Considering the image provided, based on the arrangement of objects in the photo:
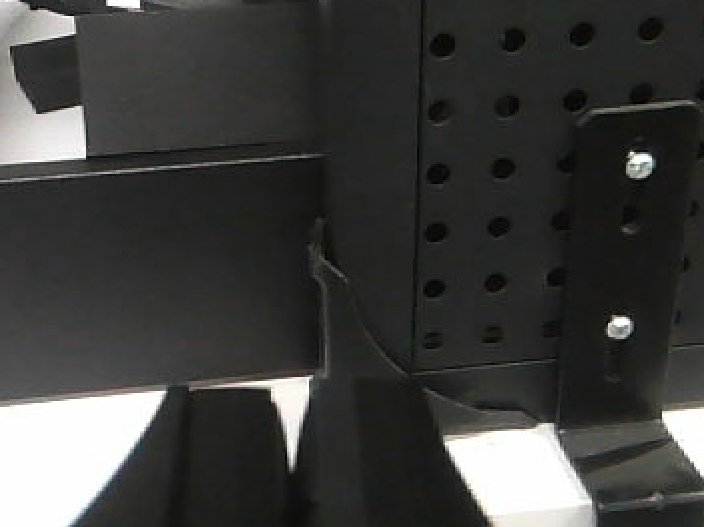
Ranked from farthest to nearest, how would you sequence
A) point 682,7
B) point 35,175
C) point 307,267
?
point 307,267, point 35,175, point 682,7

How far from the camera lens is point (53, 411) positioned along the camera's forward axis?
29.0 centimetres

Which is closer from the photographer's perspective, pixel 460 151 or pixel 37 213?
pixel 460 151

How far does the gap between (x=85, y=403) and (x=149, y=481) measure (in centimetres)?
21.2

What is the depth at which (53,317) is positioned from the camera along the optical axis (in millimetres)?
278

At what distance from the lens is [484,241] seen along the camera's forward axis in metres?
0.250

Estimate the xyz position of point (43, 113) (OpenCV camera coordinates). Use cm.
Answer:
(-14.3, -7.0, 44.8)

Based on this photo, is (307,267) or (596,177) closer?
(596,177)

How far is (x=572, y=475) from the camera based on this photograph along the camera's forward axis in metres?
0.270

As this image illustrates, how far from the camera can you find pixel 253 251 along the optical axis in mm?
276

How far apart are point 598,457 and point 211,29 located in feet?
0.514

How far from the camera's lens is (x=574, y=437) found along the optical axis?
0.277 meters

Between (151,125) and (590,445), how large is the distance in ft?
0.483

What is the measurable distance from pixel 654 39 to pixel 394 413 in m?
0.158

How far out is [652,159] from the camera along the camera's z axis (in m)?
0.242

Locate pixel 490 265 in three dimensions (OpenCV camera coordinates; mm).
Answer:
(35, 0, 254)

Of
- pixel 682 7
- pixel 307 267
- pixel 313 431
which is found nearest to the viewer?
pixel 313 431

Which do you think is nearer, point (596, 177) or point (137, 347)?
point (596, 177)

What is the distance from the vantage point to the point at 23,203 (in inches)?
10.18

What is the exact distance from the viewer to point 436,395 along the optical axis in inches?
10.60

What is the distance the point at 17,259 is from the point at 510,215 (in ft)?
0.436

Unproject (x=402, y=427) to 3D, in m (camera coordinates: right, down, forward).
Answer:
(0.005, 0.017, 0.105)

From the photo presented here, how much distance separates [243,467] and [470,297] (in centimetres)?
16.6
